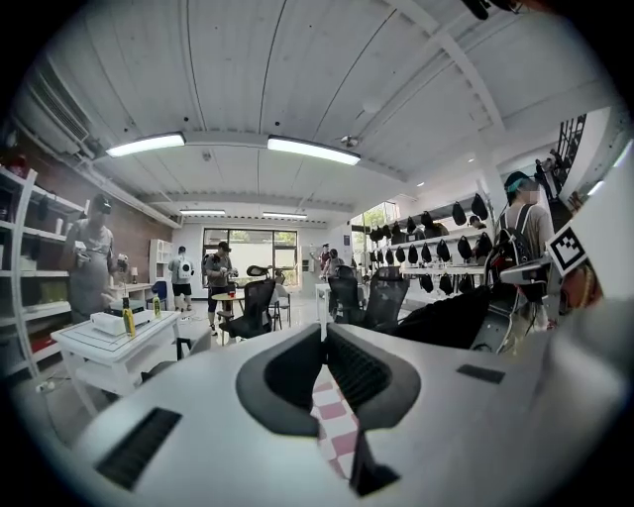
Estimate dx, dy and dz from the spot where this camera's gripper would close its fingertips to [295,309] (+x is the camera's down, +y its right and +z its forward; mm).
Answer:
(1461, -642, 3582)

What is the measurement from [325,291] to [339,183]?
7.306 ft

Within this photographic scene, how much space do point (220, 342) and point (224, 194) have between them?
307.5 cm

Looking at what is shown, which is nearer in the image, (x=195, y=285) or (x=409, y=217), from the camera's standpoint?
(x=409, y=217)

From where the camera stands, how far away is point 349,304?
171.7 cm

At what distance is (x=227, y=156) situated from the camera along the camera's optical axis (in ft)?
6.263

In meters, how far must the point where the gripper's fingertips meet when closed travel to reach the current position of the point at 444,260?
2.072

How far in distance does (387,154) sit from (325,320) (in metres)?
3.197

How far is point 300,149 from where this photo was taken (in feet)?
5.034

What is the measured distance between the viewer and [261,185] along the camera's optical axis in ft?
9.532

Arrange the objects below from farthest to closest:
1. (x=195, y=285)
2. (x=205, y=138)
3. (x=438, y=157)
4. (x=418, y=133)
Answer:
1. (x=195, y=285)
2. (x=438, y=157)
3. (x=418, y=133)
4. (x=205, y=138)

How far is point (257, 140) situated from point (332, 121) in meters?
0.973

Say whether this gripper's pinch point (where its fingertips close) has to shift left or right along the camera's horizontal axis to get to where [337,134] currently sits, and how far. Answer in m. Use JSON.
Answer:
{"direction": "right", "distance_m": 0.221}

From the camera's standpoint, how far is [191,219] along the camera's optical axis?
402.0 centimetres

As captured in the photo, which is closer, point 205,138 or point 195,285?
point 205,138

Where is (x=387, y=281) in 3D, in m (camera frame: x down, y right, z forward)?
(0.348, 0.767, 1.592)

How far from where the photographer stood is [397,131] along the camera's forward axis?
1.551 m

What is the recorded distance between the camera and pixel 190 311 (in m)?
2.893

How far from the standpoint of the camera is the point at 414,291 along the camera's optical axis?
85.60 inches

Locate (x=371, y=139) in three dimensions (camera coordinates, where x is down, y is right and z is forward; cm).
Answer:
(-158.9, 73.1, 175.8)

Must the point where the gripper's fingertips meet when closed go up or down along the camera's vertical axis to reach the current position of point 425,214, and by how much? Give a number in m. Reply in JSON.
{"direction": "up", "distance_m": 0.544}

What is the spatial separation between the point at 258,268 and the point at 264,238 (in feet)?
11.254

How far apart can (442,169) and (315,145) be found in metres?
2.150

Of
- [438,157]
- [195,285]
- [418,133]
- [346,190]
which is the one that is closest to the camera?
[418,133]

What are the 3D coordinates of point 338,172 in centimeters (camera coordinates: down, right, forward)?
(-147.9, 34.0, 260.9)

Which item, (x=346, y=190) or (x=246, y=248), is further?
(x=246, y=248)

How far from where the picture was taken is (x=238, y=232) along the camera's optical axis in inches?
176.29
